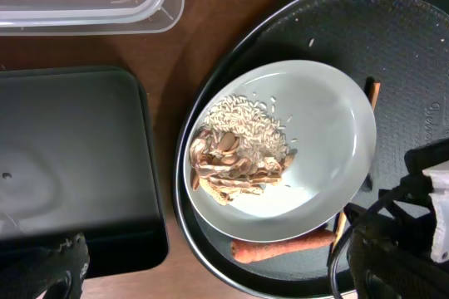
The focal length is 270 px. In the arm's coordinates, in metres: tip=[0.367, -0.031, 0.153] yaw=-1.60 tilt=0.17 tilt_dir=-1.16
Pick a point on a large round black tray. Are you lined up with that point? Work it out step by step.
Large round black tray: at (419, 75)
Going straight down, the gripper lands at: (194, 127)
Error right in the picture ~ 0.219 m
Error up in the picture ~ 0.039 m
Picture right, in the arm's axes = (cos(yaw), sin(yaw)) = (cos(-1.60), sin(-1.60)) = (-0.029, -1.000)
Picture up, in the arm's axes = (-sin(yaw), cos(yaw)) = (1.000, -0.029)
Move = error right * picture right + error up * picture up = 0.219 * (-0.029, -1.000) + 0.039 * (1.000, -0.029) = (0.033, -0.220) m
Goal = tip + move = (0.367, -0.031) + (0.033, -0.220) = (0.400, -0.251) m
Distance to move = sqrt(0.033**2 + (-0.220)**2) = 0.222 m
Lined up (within 0.02 m)? 0.222 >= 0.02, so no
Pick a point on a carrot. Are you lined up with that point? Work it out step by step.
Carrot: at (281, 247)
Going straight down, the gripper lands at: (194, 127)
Error right in the picture ~ 0.092 m
Error up in the picture ~ -0.143 m
Picture right, in the arm's axes = (cos(yaw), sin(yaw)) = (cos(-1.60), sin(-1.60)) = (-0.029, -1.000)
Picture up, in the arm's axes = (-sin(yaw), cos(yaw)) = (1.000, -0.029)
Move = error right * picture right + error up * picture up = 0.092 * (-0.029, -1.000) + (-0.143) * (1.000, -0.029) = (-0.146, -0.088) m
Goal = tip + move = (0.367, -0.031) + (-0.146, -0.088) = (0.221, -0.119) m
Distance to move = sqrt((-0.146)**2 + (-0.088)**2) = 0.170 m
Lined up (within 0.02 m)? 0.170 >= 0.02, so no
